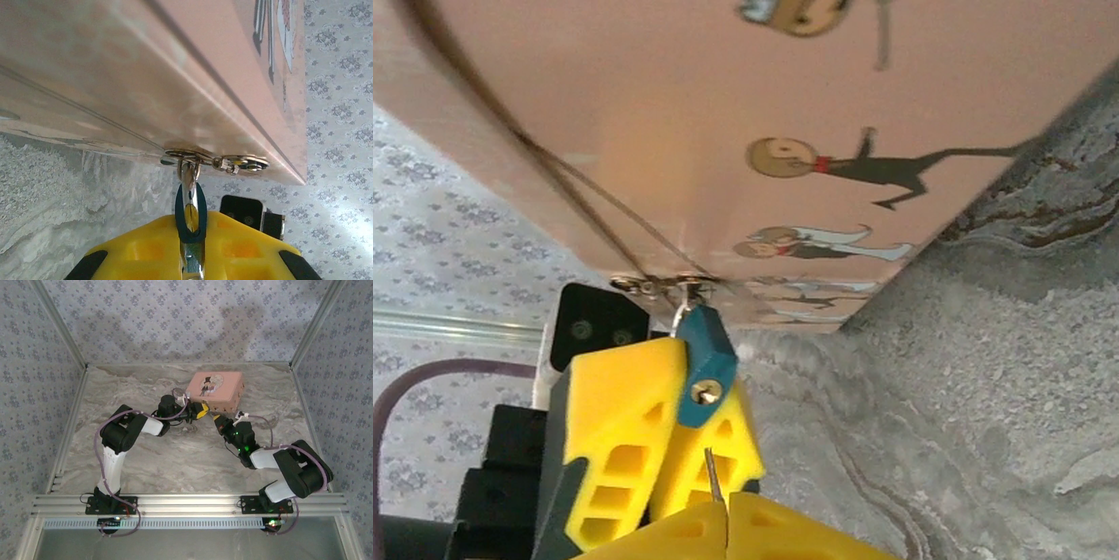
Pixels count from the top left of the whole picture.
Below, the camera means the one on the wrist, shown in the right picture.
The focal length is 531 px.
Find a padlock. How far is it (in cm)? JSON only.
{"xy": [709, 359], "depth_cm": 13.2}
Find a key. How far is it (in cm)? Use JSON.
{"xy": [713, 474], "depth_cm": 14.6}
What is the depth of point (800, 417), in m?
0.296
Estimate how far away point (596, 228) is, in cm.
11.9
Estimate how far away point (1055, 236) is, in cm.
15.8
